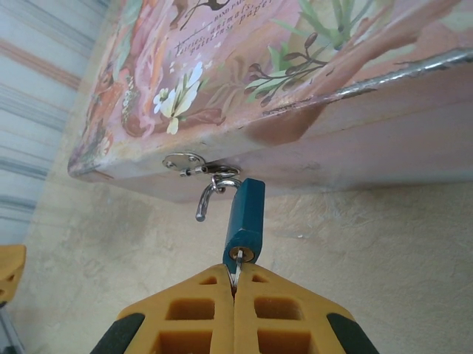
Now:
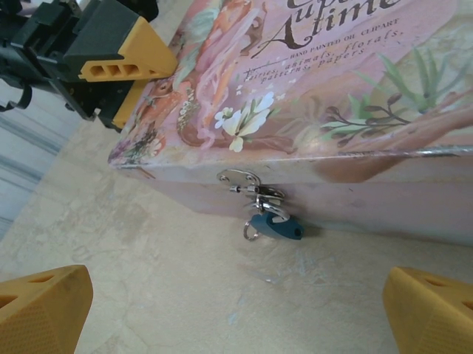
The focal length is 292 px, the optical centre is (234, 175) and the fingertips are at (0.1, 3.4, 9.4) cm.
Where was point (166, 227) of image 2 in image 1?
[173, 214]
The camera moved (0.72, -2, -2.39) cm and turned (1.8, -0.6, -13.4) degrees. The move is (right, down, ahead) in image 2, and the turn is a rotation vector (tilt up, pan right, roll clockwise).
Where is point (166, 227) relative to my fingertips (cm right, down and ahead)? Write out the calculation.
In image 1: (173, 214)
Lens distortion: small
Without the rotation = (173, 214) rotated by (-1.8, 0.6, 13.4) degrees = (167, 208)
Disparity in y = 208 − 227 = -19 px
Pixels from centre = 208 − 175 = 33 px
Depth = (focal length × move down − pixels from centre × move ahead) / disparity = (292 × (-2) − 33 × (-2.39)) / (-19) = (-584 − (-78.87)) / (-19) = -505.13 / (-19) = 26.6 cm
Right of the camera = (x − centre x) × depth / focal length = (166 − 234) × 26.6 / 292 = -6.2 cm
Down from the camera = (y − centre y) × depth / focal length = (227 − 175) × 26.6 / 292 = 4.7 cm
Offset = (right, down, depth) − fingertips = (-6.2, 4.7, 26.6) − (0.1, 3.4, 9.4) = (-6.3, 1.3, 17.2) cm
Is that point where the fingertips would close? no
